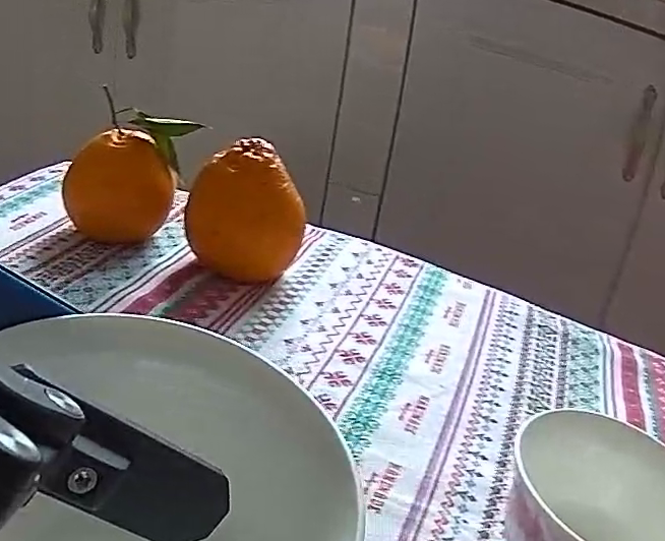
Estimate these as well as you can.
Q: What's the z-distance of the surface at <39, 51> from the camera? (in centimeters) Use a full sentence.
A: The camera is separated from the surface at <39, 51> by 118.3cm.
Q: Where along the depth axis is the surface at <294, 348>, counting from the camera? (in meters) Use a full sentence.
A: The distance between the lens and the surface at <294, 348> is 0.440m.
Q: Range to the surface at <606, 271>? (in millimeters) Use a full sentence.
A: The z-distance from the camera to the surface at <606, 271> is 1087mm.
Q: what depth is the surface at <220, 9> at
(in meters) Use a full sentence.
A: From the viewpoint of this photo, the surface at <220, 9> is 1.094m away.
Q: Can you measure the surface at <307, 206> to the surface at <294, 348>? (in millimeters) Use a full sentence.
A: The 3D distance between the surface at <307, 206> and the surface at <294, 348> comes to 752mm.
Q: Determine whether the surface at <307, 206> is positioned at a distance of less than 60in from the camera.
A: yes
